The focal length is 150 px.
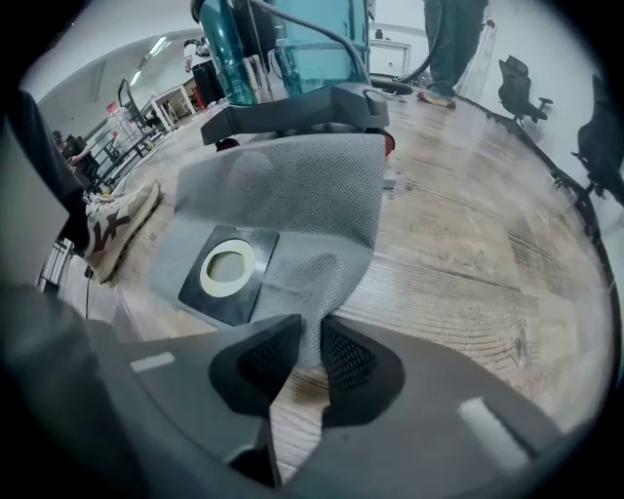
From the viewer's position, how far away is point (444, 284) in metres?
0.109

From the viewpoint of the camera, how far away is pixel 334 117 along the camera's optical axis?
0.186 metres

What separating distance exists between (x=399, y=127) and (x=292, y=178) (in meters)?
0.392

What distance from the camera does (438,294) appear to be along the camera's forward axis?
0.105m

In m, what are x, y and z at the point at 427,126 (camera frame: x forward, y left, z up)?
(0.307, -0.354, 0.366)

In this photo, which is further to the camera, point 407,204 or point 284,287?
point 407,204

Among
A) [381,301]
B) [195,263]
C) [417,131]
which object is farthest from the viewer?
[417,131]

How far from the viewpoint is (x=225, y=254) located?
0.145 m

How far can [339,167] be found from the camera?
0.121 metres

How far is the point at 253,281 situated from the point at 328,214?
95 mm

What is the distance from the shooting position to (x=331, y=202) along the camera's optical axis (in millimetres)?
132

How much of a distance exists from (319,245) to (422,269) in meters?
0.104

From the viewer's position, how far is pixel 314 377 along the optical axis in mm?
87

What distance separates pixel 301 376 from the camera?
0.088 meters

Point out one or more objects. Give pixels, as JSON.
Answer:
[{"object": "wooden plank floor", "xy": [469, 254]}, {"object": "white ring", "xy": [228, 272]}, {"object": "flat grey mesh-fabric dust bag", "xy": [283, 196]}]

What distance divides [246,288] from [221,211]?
10.8cm

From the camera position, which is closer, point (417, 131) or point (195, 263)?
point (195, 263)

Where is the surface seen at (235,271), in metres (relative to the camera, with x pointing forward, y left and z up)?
(0.139, 0.079, -0.028)
